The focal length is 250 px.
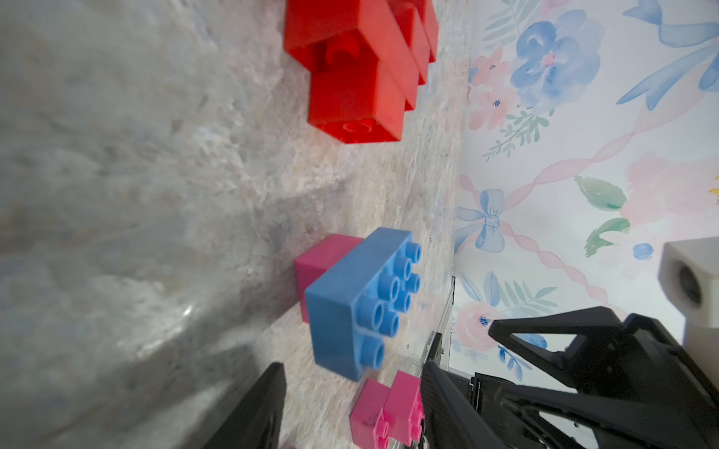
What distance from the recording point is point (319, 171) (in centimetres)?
10.6

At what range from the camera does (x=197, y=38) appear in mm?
61

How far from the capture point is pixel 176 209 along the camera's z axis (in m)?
0.06

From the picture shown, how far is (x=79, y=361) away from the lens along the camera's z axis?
0.162 feet

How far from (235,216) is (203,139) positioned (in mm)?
21

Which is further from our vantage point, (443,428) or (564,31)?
(564,31)

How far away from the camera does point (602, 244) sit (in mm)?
499

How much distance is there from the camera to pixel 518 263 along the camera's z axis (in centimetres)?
57.5

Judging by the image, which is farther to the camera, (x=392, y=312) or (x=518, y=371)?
(x=518, y=371)

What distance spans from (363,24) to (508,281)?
2.149ft

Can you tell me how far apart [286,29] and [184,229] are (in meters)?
0.07

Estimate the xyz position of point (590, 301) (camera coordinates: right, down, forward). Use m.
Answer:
(0.499, 0.144, 0.529)

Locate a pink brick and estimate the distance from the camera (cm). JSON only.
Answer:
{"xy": [322, 256], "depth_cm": 10.3}

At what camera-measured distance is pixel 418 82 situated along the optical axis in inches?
5.06

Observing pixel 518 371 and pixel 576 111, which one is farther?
pixel 518 371

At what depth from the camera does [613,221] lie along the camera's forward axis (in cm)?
48.4

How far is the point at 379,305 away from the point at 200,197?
6.0cm

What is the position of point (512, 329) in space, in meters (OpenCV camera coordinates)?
(0.119, 0.071, 0.190)
